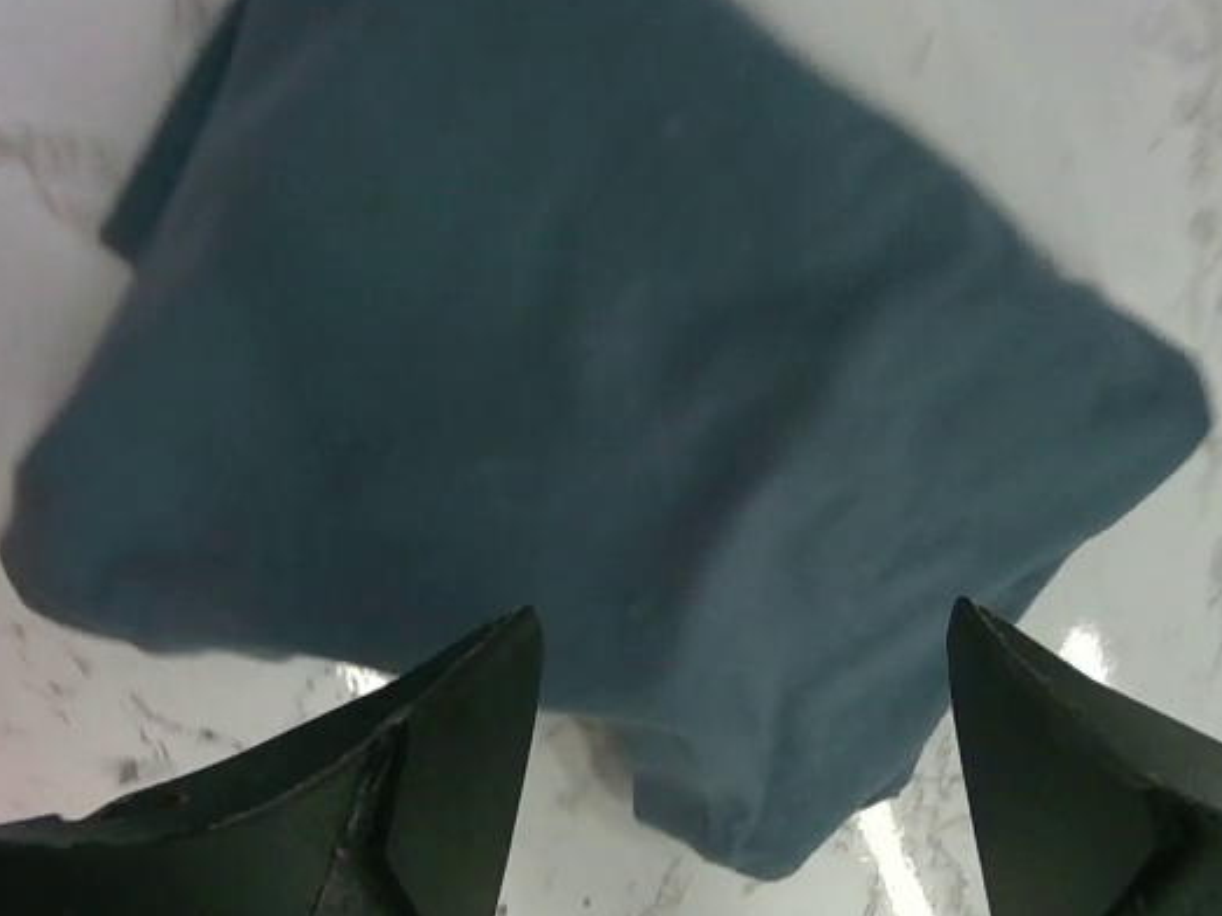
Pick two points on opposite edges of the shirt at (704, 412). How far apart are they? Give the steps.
Real span ≈ 25.0 cm
Edge pixels: (121, 198), (1073, 549)
Span in pixels = √((1073 - 121)² + (549 - 198)²) = 1015 px
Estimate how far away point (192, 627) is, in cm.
21.8
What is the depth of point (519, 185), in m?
0.192
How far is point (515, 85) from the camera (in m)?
0.188
